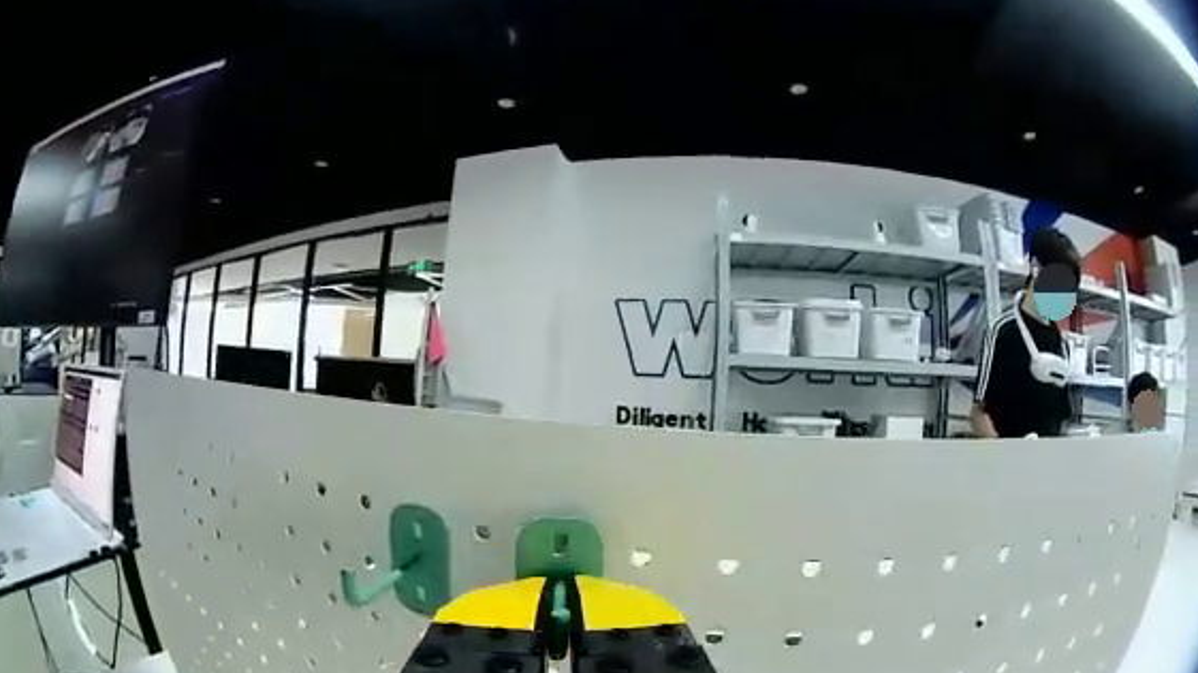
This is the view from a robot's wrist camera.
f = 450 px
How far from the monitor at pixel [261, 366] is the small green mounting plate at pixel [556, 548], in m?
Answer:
3.16 m
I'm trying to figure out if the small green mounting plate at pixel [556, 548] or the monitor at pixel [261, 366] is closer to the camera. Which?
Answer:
The small green mounting plate
